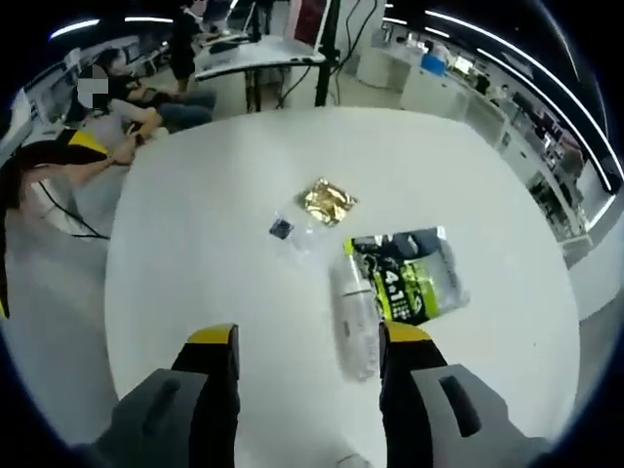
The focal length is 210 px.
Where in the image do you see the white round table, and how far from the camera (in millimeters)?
[215, 224], 236 millimeters

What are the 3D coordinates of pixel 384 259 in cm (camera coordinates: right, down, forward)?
(8.9, 2.8, 22.9)

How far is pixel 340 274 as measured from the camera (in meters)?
0.217

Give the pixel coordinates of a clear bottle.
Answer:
(353, 314)

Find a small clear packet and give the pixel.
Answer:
(288,231)

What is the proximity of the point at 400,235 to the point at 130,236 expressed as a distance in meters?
0.372

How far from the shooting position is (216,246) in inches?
8.69

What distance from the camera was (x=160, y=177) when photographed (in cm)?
27.3

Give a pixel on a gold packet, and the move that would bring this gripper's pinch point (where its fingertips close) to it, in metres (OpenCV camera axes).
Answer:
(328,202), offset (0.015, -0.099, 0.140)

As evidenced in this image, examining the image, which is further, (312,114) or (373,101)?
(373,101)

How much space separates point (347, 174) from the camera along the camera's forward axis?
0.996ft

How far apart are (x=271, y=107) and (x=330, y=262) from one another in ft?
5.713

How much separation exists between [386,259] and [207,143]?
0.357m

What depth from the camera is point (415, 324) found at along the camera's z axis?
189mm

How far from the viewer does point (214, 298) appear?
18.9 centimetres

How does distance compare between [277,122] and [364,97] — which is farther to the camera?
[364,97]

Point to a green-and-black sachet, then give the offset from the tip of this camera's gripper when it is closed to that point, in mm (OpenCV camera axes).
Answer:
[413, 277], offset (113, -6, 91)

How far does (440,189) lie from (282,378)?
0.377 metres

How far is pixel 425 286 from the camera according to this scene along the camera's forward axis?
21.3cm

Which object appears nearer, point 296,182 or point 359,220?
point 359,220

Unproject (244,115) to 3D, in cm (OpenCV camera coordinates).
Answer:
(-14.3, -26.8, 39.0)

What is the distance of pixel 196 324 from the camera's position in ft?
0.566
